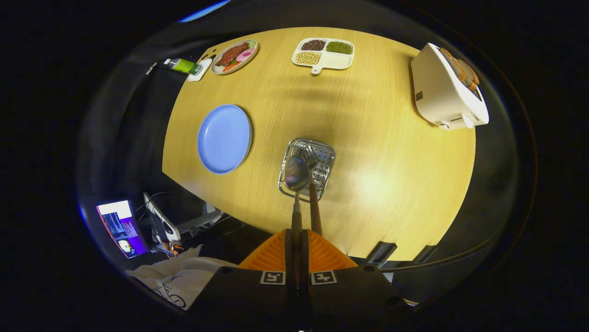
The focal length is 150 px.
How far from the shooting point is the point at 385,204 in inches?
11.13

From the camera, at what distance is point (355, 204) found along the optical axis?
30.3cm

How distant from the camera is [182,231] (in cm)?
88.8

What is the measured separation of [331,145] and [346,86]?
0.534ft

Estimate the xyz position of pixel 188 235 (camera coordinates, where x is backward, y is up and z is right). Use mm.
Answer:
(-958, -642, -974)

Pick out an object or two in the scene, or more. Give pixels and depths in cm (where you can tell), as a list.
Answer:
- wire cutlery holder (327,158)
- green bottle (184,66)
- screen (122,228)
- metal spoon (297,173): 20.6 cm
- blue plate (225,139): 37.5 cm
- fork (315,208)

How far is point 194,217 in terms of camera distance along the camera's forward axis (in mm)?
1143

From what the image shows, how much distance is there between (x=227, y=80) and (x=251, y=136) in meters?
0.274

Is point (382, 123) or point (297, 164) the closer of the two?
point (297, 164)

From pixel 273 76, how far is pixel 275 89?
5.6 cm

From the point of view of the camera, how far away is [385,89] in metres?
0.248

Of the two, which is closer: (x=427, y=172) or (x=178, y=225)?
(x=427, y=172)

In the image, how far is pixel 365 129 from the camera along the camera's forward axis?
0.914ft

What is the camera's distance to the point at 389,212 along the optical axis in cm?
28.2

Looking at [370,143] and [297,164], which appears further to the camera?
[370,143]

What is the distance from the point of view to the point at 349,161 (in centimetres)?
29.7

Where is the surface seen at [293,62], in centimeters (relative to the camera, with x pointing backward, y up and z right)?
(-30.1, 33.6, -1.3)

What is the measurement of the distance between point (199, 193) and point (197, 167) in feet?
0.356
